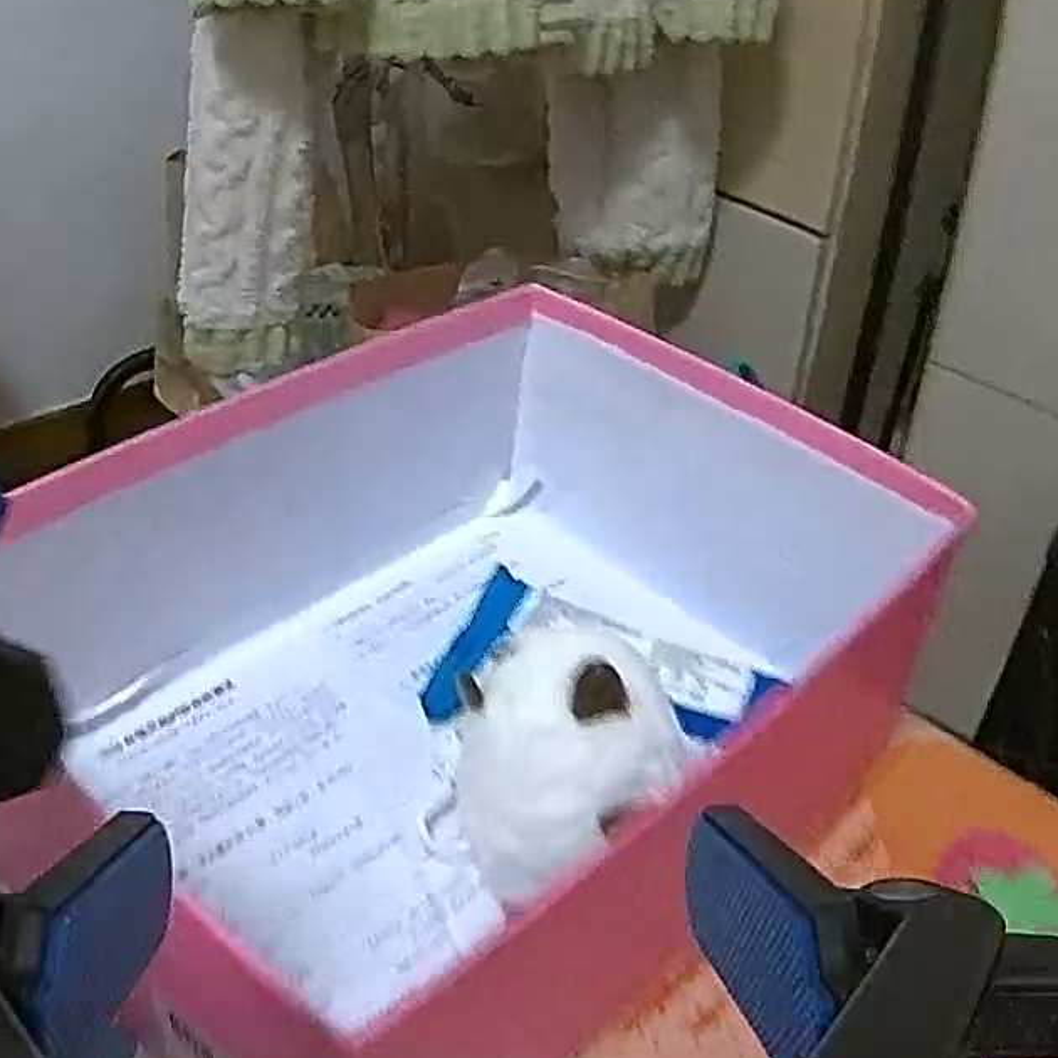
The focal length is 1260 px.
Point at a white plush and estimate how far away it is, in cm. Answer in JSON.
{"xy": [570, 749], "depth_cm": 35.2}
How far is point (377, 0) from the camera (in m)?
0.930
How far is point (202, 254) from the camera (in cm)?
106.2
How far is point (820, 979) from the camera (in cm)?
10.1
